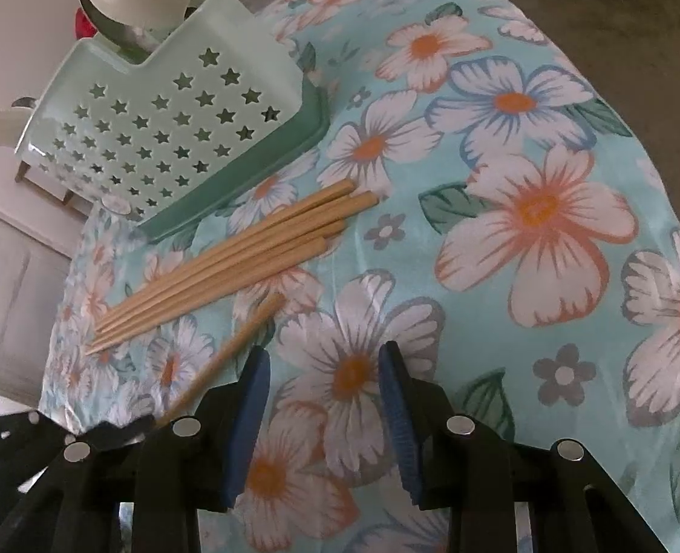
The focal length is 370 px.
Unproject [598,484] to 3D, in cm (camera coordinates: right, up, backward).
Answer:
(5.4, -4.4, -5.4)

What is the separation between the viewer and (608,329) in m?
0.09

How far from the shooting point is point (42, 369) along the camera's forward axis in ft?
4.58

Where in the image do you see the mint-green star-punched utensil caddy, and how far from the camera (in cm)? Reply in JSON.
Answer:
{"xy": [169, 122], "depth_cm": 17.5}

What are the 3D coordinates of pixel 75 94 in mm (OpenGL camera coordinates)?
(-139, 95, -141)

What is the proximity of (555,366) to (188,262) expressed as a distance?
19.7cm

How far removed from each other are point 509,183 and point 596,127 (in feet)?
0.15

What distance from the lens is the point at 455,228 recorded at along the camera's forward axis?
127 mm

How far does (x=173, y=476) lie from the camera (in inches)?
2.36

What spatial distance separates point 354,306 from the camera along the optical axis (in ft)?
0.45

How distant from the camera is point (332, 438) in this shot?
119mm

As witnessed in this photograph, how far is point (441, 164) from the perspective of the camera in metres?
0.14

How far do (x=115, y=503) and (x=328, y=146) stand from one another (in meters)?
0.18

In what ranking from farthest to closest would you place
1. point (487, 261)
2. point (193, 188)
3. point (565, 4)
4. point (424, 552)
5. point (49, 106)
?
point (565, 4) → point (193, 188) → point (49, 106) → point (487, 261) → point (424, 552)

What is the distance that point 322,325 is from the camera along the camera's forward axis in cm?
14.2

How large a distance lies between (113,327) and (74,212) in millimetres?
1683

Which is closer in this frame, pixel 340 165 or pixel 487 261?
pixel 487 261

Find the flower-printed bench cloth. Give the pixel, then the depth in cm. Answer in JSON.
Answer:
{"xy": [527, 231], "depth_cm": 11.1}

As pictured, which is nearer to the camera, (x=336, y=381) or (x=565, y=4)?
(x=336, y=381)
